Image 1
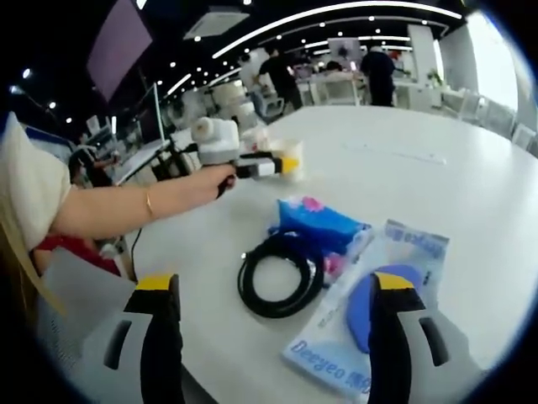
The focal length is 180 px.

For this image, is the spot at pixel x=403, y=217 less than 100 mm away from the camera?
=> No.
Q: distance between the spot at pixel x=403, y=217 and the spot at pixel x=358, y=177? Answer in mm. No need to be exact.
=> 133 mm.
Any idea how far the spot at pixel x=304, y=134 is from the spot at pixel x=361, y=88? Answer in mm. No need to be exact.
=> 2290 mm.
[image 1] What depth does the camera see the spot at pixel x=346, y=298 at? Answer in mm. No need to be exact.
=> 154 mm.
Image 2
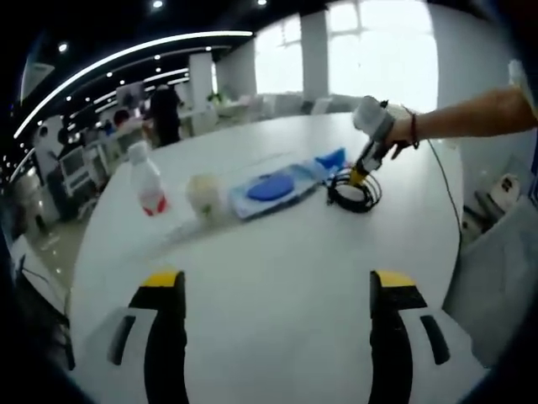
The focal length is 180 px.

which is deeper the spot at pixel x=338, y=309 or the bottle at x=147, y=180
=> The bottle at x=147, y=180.
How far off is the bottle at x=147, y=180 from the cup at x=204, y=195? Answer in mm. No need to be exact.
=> 97 mm.
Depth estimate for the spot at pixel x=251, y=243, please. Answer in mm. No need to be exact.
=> 274 mm.
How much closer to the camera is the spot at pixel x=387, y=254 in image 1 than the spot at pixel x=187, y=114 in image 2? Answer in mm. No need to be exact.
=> 2302 mm.
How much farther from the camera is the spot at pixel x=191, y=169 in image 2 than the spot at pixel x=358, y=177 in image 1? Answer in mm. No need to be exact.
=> 201 mm.
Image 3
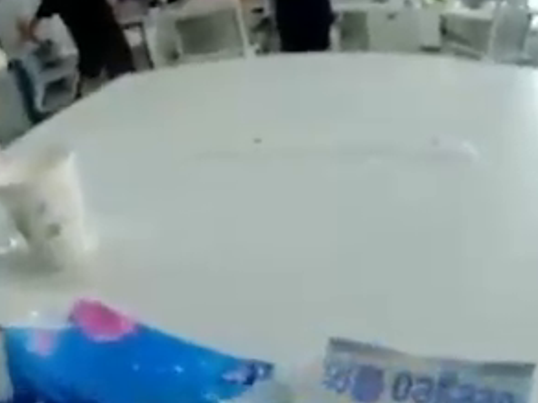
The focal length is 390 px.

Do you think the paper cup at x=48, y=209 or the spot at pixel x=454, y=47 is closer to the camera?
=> The paper cup at x=48, y=209.
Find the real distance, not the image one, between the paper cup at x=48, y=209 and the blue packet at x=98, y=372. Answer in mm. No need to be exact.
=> 146 mm.
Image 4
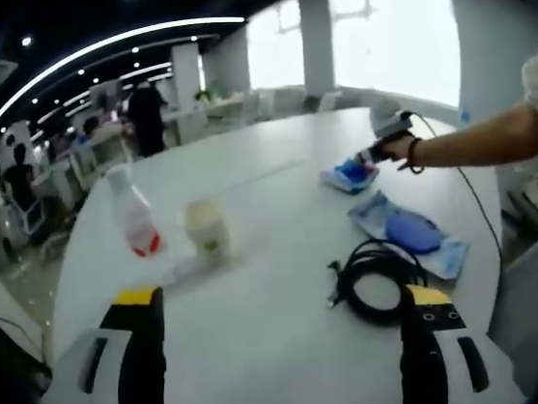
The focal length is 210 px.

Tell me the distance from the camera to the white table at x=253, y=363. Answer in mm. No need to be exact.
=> 164 mm.
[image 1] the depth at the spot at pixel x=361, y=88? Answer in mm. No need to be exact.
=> 2012 mm.
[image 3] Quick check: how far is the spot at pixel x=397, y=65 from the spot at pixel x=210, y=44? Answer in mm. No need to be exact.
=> 1775 mm.
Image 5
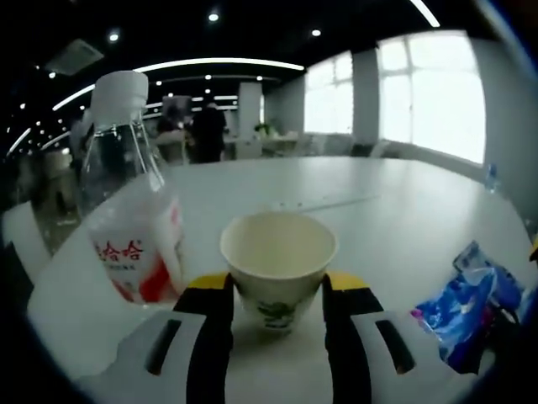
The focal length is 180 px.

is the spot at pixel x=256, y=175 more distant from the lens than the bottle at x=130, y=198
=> Yes.
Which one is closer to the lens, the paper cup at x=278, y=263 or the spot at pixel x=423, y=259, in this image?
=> The paper cup at x=278, y=263.
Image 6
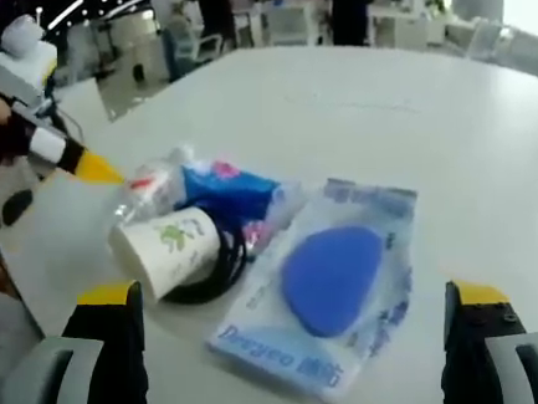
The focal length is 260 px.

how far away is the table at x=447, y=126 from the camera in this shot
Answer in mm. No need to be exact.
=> 365 mm.
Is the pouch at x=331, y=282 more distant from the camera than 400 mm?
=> No.
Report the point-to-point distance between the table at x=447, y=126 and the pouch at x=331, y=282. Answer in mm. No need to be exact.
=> 362 mm.
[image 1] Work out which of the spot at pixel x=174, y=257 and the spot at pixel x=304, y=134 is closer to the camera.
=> The spot at pixel x=174, y=257.
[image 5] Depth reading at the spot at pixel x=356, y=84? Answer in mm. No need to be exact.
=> 2499 mm.
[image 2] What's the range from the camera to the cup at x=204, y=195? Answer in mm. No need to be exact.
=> 269 mm.
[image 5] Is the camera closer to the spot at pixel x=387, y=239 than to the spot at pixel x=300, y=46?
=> Yes.
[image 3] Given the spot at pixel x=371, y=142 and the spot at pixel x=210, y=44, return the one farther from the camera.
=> The spot at pixel x=210, y=44.
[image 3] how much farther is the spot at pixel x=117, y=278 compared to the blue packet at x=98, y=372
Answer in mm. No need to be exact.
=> 103 mm.
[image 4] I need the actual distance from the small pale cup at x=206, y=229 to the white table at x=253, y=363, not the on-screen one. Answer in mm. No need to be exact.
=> 169 mm.
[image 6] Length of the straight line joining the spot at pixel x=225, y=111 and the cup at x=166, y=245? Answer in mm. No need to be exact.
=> 398 mm.
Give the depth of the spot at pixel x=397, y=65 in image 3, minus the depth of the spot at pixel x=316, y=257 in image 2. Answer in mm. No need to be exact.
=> 510 mm.
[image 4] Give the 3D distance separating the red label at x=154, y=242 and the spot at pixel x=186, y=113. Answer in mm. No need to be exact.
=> 2981 mm.
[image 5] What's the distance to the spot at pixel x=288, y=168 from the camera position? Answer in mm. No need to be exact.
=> 697 mm.
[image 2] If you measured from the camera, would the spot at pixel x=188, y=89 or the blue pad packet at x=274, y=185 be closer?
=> The blue pad packet at x=274, y=185.
